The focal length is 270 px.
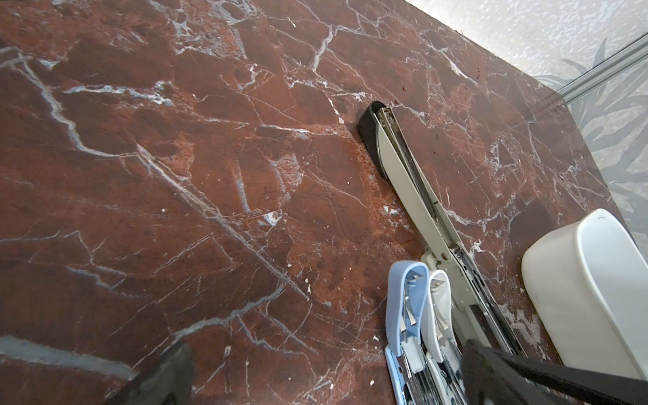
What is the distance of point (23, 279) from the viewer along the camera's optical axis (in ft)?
0.412

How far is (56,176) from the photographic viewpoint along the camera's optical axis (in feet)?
0.475

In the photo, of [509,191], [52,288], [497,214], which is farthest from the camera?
[509,191]

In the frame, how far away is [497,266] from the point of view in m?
0.293

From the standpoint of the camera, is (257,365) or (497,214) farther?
(497,214)

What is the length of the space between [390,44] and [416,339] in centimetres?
32.9

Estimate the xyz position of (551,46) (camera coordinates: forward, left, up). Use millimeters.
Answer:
(583, -493, 317)

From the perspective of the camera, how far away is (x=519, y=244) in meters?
0.328

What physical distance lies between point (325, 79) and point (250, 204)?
15.2cm

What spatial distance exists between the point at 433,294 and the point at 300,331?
0.101 m

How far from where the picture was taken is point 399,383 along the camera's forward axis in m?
0.183

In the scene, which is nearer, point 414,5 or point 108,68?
point 108,68

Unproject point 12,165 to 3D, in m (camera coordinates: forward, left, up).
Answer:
(0.138, 0.156, 0.017)

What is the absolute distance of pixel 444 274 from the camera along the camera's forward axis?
0.663ft

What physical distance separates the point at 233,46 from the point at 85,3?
0.317 ft

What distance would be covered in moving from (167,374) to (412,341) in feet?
0.524

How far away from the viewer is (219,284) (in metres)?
0.162

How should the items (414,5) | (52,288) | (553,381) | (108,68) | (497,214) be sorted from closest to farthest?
(52,288), (553,381), (108,68), (497,214), (414,5)

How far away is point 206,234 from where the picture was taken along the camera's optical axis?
169mm

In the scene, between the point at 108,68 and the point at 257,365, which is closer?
the point at 257,365

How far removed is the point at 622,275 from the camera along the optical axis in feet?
1.087

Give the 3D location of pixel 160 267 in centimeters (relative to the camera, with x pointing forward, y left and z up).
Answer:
(15.2, 9.0, -3.4)

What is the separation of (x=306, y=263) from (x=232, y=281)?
0.165 feet
